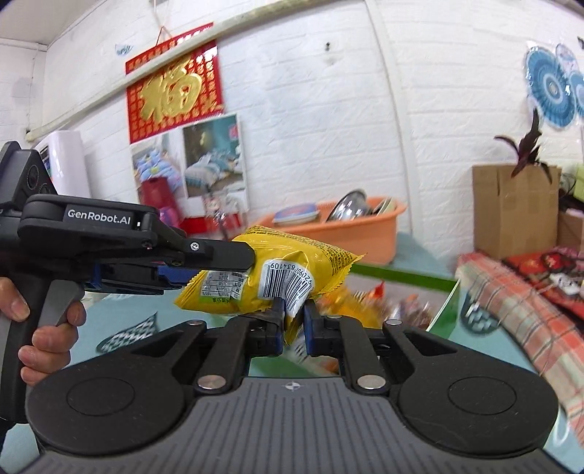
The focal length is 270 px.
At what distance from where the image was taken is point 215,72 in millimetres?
670

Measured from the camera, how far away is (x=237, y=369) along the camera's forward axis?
0.062 m

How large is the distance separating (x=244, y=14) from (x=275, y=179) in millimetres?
519

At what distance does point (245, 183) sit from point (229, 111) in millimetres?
221

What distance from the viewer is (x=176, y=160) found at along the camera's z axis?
2.443 feet

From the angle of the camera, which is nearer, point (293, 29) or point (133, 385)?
point (133, 385)

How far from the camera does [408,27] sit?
1.859ft

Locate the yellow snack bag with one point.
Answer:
[288, 270]

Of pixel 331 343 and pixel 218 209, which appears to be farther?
pixel 218 209

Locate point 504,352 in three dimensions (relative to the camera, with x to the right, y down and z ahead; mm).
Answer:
(238, 132, 219)

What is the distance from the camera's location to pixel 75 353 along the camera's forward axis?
352 millimetres

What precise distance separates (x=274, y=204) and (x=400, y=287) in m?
0.486

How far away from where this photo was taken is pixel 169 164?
0.750 metres

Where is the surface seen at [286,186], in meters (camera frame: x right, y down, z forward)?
(-0.021, -0.138, 0.747)

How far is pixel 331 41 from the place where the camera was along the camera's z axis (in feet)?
2.023

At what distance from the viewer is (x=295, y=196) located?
0.751 m

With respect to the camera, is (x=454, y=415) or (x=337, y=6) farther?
(x=337, y=6)

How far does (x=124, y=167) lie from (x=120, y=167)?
0.021 meters
